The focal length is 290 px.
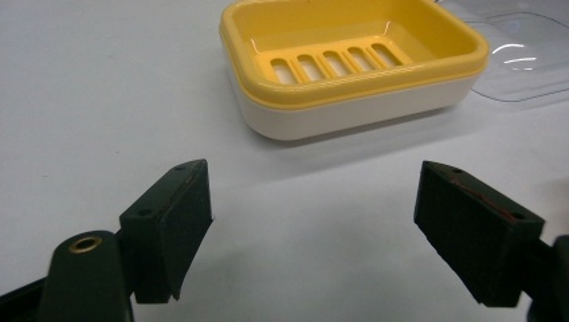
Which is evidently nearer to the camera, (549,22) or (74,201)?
(74,201)

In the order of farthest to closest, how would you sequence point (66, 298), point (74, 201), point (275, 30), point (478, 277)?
point (275, 30), point (74, 201), point (478, 277), point (66, 298)

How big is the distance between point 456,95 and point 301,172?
9.3 centimetres

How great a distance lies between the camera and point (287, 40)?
0.612 ft

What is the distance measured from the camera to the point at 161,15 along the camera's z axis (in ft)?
0.77

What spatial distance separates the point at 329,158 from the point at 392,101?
41mm

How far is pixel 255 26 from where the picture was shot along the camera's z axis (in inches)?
6.93

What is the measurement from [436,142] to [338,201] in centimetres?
6.7

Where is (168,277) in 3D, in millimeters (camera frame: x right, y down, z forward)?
(-26, 26, 66)

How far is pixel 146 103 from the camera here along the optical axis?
0.17 metres

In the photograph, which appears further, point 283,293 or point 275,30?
point 275,30

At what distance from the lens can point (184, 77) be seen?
0.18m

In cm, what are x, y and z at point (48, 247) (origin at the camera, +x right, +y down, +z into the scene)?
(-9.3, 3.4, 11.4)

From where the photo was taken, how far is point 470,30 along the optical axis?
0.16 m

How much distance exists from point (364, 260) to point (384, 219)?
22 mm

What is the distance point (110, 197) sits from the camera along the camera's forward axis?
128 millimetres

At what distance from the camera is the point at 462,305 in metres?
0.10
